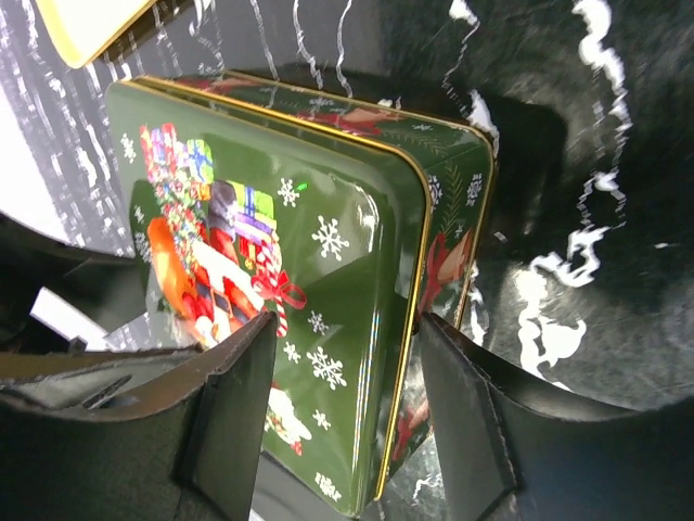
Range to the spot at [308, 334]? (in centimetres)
around 15.2cm

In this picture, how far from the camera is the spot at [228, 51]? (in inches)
around 8.7in

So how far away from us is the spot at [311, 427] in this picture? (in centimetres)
around 17.7cm

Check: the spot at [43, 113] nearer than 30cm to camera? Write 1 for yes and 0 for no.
0

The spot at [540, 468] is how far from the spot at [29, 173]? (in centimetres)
around 79.6cm

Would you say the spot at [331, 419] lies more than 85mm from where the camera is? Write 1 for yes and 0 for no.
1

